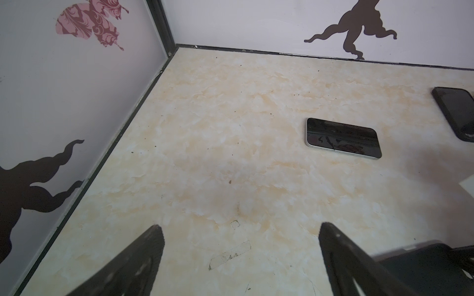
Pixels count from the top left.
Whats the length of the phone at (348,139)
Give it in centimeters.
14.7 centimeters.

Distance of the phone at (348,139) from the lens? Give it in centimeters.
34.8 centimeters.

